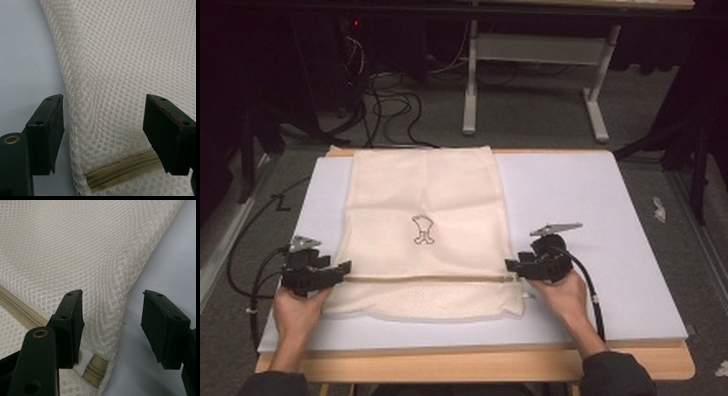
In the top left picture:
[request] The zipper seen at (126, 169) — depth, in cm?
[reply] About 9.4 cm.
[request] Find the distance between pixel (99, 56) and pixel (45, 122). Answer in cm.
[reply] About 8.9 cm.
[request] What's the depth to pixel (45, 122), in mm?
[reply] About 69 mm.
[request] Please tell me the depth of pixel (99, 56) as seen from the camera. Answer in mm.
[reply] About 143 mm.
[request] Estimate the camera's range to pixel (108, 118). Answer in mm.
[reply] About 113 mm.
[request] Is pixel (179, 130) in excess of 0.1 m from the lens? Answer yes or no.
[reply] No.
